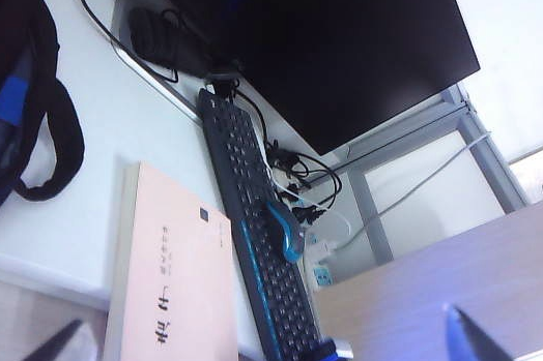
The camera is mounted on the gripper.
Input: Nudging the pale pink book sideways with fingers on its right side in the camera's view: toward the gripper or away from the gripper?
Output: Away from the gripper
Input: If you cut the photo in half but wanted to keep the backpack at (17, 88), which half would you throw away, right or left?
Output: Right
